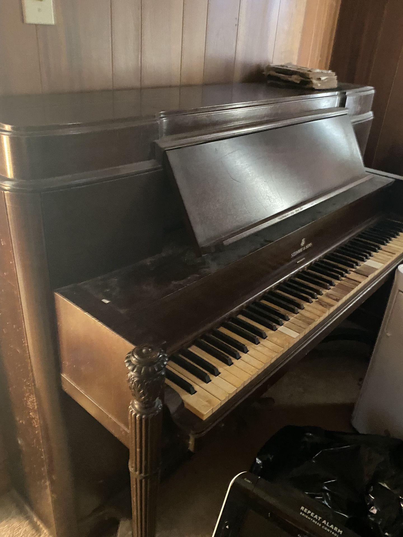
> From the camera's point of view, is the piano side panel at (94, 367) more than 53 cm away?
yes
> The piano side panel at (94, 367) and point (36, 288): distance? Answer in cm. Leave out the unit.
15.5
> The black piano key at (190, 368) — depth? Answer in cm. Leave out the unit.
101.4
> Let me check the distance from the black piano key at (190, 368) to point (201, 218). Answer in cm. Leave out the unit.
26.0
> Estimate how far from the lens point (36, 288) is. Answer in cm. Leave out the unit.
98.5
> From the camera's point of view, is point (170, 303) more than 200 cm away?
no
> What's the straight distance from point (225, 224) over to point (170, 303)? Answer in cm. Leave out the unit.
19.5
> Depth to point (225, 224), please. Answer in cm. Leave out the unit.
112.1
